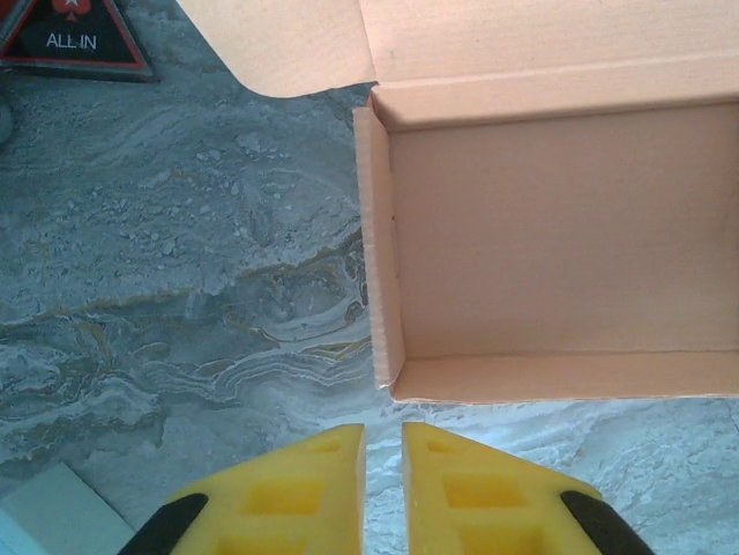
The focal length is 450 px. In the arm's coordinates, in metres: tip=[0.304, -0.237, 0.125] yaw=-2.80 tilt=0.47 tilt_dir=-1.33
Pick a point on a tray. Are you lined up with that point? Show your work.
Tray: pixel (554, 230)
Going straight down, the gripper lands at: (372, 382)
Gap right in the picture ≈ 0.079 m
Gap up in the picture ≈ 0.057 m
Picture right, in the arm's axes = (cos(yaw), sin(yaw)) = (cos(-2.80), sin(-2.80)) = (-0.942, -0.335)
Picture up, in the arm's axes = (-sin(yaw), cos(yaw)) = (0.335, -0.942)
Move = gap right * picture right + gap up * picture up = 0.079 * (-0.942, -0.335) + 0.057 * (0.335, -0.942) = (-0.055, -0.080) m
Target = tip + move = (0.304, -0.237) + (-0.055, -0.080) = (0.249, -0.317) m
Distance to move = sqrt((-0.055)^2 + (-0.080)^2) = 0.097 m
Lined up (within 0.02 m)? 0.097 >= 0.02, so no
